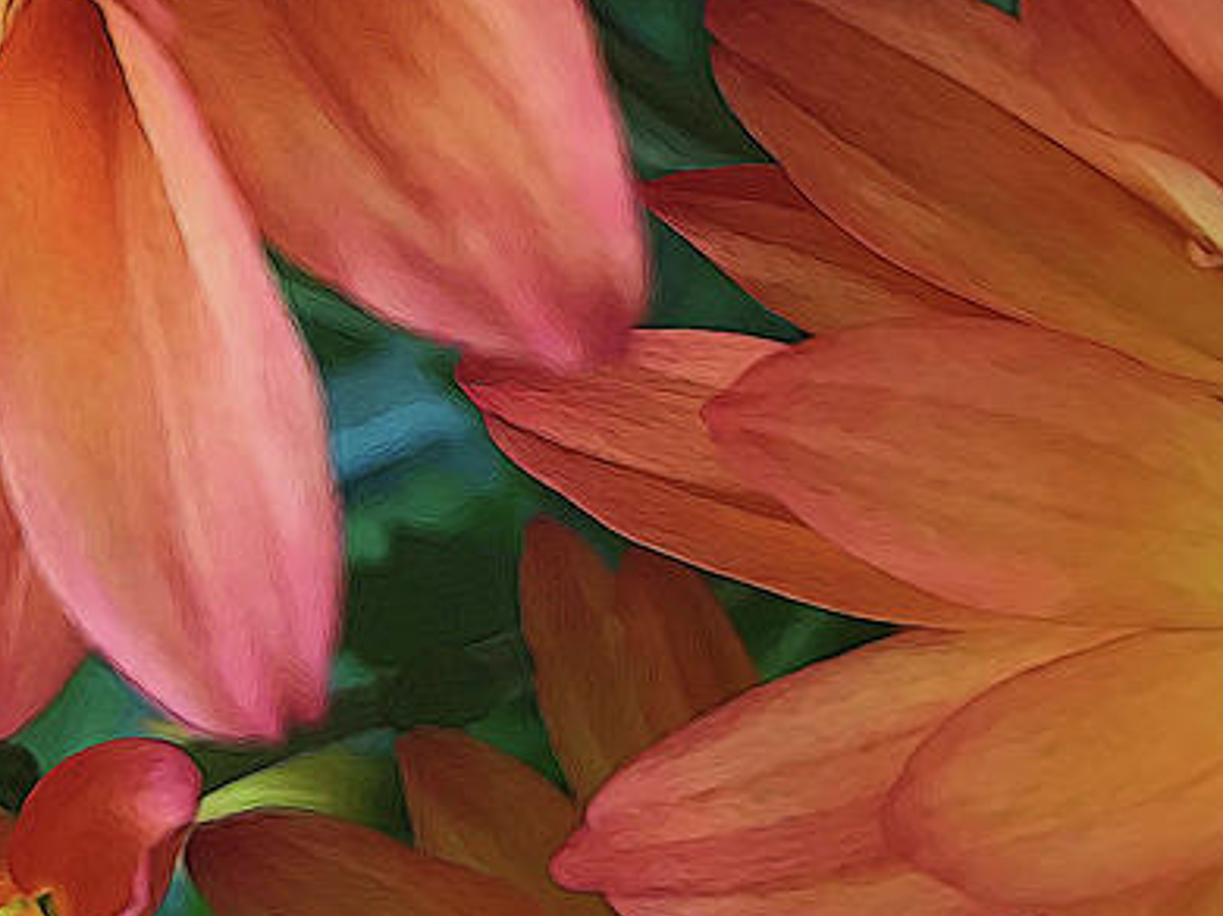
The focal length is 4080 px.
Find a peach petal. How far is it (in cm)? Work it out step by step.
Pixel: (142, 371)
Edges: (29, 7), (255, 729)
Size in pixels = √((255 - 29)² + (729 - 7)²) = 757 px
Actual size ≈ 2.6 cm
Depth = focal length × actual size / size in pixels = 4080 × 2.6 / 757 = 14.0 cm
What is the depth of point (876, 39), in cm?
14.6
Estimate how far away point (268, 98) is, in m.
0.14
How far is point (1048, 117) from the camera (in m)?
0.15
